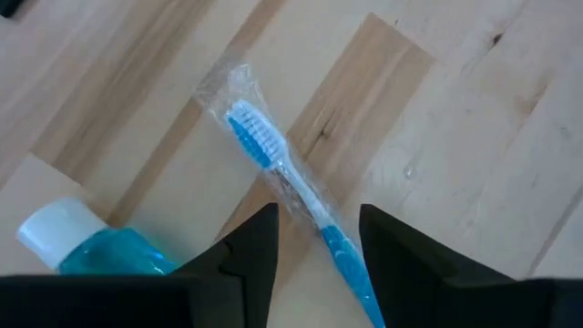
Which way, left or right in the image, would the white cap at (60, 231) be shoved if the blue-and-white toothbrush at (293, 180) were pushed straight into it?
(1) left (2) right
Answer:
1
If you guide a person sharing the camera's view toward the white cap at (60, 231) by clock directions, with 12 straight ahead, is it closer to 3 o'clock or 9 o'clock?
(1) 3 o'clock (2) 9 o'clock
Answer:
2
